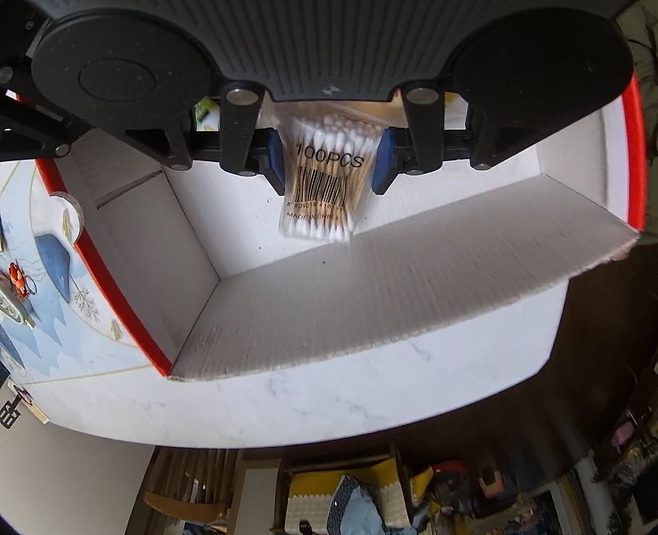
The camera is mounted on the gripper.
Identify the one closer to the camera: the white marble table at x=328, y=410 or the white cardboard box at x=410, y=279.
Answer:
the white cardboard box
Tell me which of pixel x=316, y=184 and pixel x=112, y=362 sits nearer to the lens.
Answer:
pixel x=316, y=184
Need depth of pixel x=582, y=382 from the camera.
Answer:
about 142.3 cm
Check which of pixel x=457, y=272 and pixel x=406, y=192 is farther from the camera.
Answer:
pixel x=406, y=192
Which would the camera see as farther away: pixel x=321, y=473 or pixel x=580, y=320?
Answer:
pixel x=321, y=473
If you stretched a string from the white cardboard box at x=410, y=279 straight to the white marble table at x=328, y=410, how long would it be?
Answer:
about 24.1 cm
